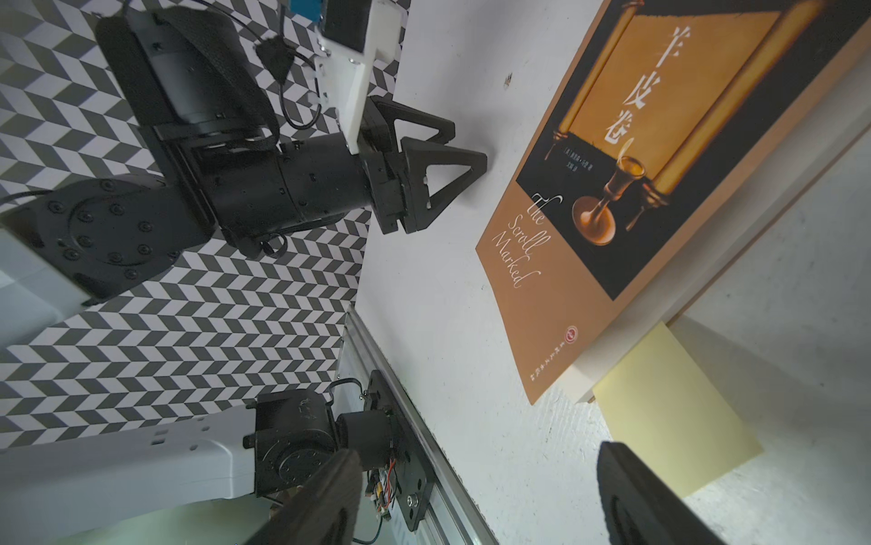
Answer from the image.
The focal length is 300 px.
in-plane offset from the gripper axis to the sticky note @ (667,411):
right 0.099 m, down 0.024 m
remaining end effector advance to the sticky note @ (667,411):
0.037 m
